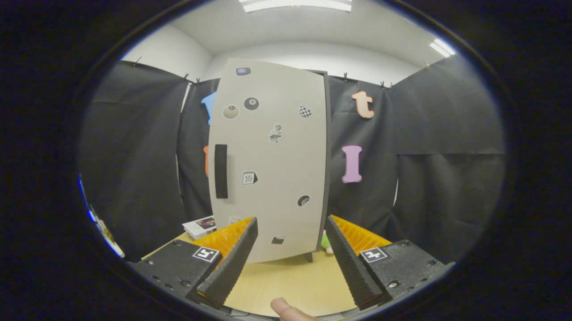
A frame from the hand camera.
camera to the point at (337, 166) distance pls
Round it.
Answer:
100 centimeters.
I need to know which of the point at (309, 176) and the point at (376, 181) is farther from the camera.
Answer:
The point at (376, 181).
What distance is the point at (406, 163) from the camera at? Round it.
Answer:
88 centimeters.
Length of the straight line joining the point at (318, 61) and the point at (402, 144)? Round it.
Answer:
154 centimeters.
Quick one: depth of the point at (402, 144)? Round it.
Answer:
91 centimeters.
